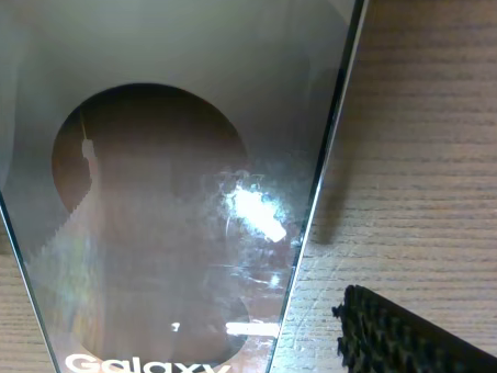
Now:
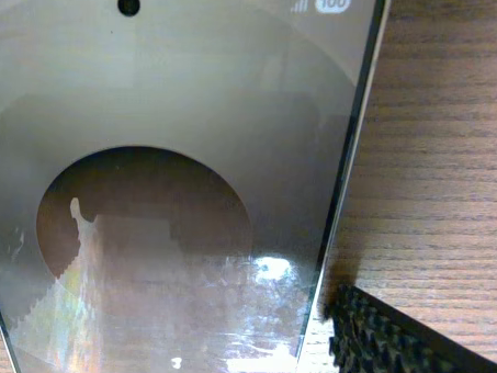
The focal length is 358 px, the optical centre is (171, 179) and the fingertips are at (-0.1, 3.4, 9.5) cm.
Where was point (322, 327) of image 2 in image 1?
[313, 263]
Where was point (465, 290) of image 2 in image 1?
[446, 229]
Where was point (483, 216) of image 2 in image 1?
[465, 158]
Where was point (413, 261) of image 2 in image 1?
[399, 201]
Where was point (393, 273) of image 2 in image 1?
[380, 213]
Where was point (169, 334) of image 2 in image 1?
[171, 266]
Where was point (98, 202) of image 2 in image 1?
[108, 140]
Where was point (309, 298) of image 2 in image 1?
[302, 232]
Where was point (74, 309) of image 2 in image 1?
[85, 242]
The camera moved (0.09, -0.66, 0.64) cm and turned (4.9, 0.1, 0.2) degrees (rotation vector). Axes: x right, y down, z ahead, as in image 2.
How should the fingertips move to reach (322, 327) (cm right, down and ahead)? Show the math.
Same point in image 1: (313, 263)
Lens distortion: small
Without the rotation = (313, 263) rotated by (-4.9, -0.1, -0.2) degrees = (316, 295)
Parallax in y = 295 - 327 = -32 px
Pixels from centre = 295 - 179 = 116 px
Depth = (focal length * move down - pixels from centre * move ahead) / parallax = (358 * (-0.66) - 116 * 0.64) / (-32) = (-236.28 - 74.24) / (-32) = -310.52 / (-32) = 9.7 cm
Right of the camera = (x - centre x) * depth / focal length = (322 - 171) * 9.7 / 358 = 4.1 cm
Down from the camera = (y - centre y) * depth / focal length = (327 - 179) * 9.7 / 358 = 4.0 cm
From the fingertips = (right, down, depth) - fingertips = (4.1, 4.0, 9.7) - (-0.1, 3.4, 9.5) = (4.2, 0.6, 0.2) cm
Would the fingertips close on that exact spot? maybe
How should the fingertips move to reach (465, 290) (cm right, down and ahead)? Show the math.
Same point in image 1: (446, 229)
Lens distortion: small
Without the rotation = (446, 229) rotated by (-4.9, -0.1, -0.2) degrees = (450, 260)
Parallax in y = 260 - 290 = -30 px
Pixels from centre = 260 - 179 = 81 px
Depth = (focal length * move down - pixels from centre * move ahead) / parallax = (358 * (-0.66) - 81 * 0.64) / (-30) = (-236.28 - 51.84) / (-30) = -288.12 / (-30) = 9.6 cm
Right of the camera = (x - centre x) * depth / focal length = (465 - 171) * 9.6 / 358 = 7.9 cm
Down from the camera = (y - centre y) * depth / focal length = (290 - 179) * 9.6 / 358 = 3.0 cm
From the fingertips = (right, down, depth) - fingertips = (7.9, 3.0, 9.6) - (-0.1, 3.4, 9.5) = (8.0, -0.4, 0.1) cm
Would the fingertips close on that exact spot? no
